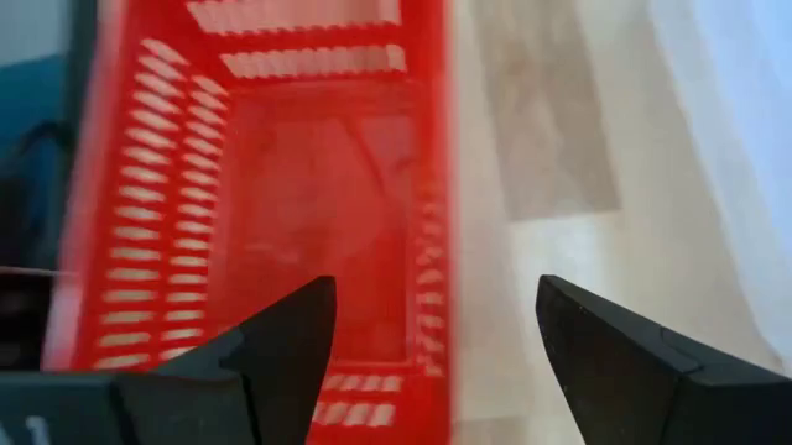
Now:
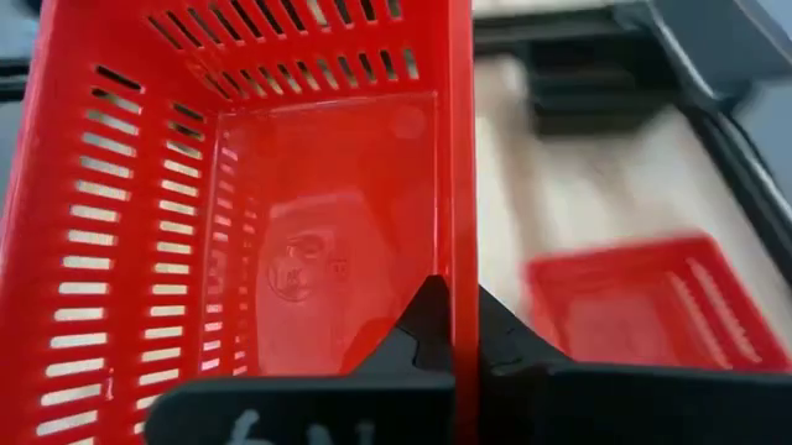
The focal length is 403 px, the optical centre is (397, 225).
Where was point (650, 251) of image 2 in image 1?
out of view
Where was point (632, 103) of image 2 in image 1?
out of view
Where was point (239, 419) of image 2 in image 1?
on the gripper
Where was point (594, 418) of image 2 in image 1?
on the gripper
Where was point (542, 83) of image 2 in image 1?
out of view
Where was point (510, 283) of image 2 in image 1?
out of view
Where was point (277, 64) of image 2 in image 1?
moved
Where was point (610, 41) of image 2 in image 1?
out of view
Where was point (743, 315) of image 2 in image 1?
out of view
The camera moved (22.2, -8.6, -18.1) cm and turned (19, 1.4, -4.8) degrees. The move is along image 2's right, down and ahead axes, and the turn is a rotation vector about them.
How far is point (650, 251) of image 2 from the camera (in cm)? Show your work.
Same point in image 1: out of view, so can't triangulate
Estimated depth ≈ 32.0 cm
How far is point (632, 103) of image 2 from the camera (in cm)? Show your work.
Same point in image 1: out of view, so can't triangulate
Estimated depth ≈ 42.5 cm
